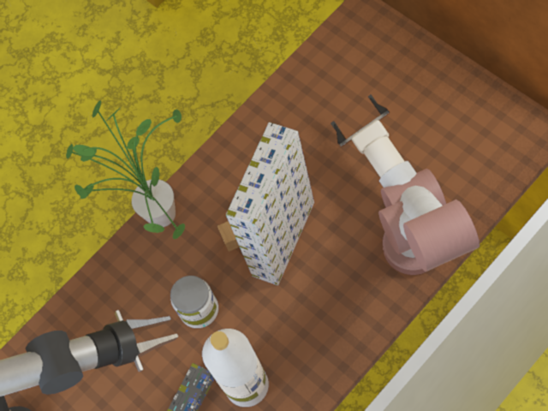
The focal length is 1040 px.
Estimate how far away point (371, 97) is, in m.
2.121
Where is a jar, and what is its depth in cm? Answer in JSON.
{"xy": [193, 301], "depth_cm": 204.2}
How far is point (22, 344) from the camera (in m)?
2.164
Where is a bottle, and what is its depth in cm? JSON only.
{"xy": [235, 367], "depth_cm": 182.9}
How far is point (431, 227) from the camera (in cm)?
176.3
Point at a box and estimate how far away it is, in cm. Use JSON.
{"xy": [271, 204], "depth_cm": 191.0}
